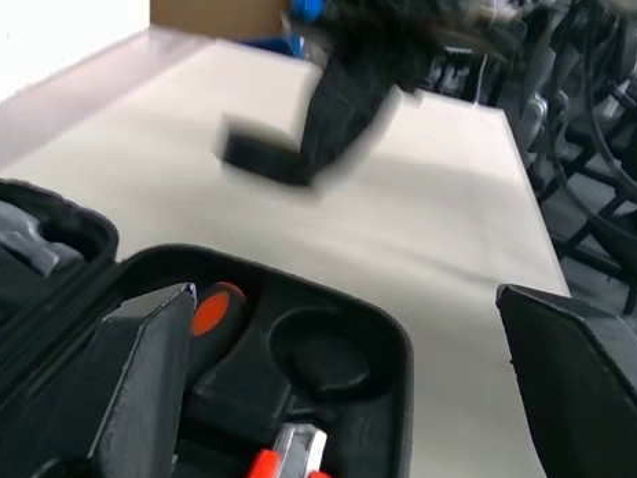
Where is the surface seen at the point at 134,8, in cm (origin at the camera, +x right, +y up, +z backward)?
(-20.5, 25.5, -61.1)

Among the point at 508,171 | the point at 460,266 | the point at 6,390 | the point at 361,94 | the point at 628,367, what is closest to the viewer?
the point at 628,367

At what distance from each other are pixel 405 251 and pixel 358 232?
34 mm

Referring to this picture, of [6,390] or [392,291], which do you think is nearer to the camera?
[6,390]

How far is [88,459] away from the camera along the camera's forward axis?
0.179 feet

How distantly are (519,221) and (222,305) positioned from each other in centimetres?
29.2

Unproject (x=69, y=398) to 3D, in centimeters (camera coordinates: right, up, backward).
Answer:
(-2.9, -1.9, -6.1)

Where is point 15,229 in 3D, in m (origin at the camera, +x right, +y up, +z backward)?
(-0.147, 0.005, -0.259)

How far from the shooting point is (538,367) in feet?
0.285

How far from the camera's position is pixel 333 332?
254mm

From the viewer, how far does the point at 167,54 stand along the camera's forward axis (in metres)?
0.620

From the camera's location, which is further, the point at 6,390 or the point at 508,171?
the point at 508,171

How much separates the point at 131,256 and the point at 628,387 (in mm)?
230

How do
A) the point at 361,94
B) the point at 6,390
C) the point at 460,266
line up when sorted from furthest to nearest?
the point at 460,266 > the point at 361,94 > the point at 6,390

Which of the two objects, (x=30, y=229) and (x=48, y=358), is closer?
(x=48, y=358)

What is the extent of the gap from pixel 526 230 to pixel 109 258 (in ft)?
1.045

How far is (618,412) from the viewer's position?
0.066 metres

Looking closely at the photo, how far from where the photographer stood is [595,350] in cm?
7.2

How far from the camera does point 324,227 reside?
0.358 meters

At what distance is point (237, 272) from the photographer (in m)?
0.263

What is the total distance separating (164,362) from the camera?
82mm

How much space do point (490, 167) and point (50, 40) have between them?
1.366 ft

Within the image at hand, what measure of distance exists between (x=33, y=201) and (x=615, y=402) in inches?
11.24
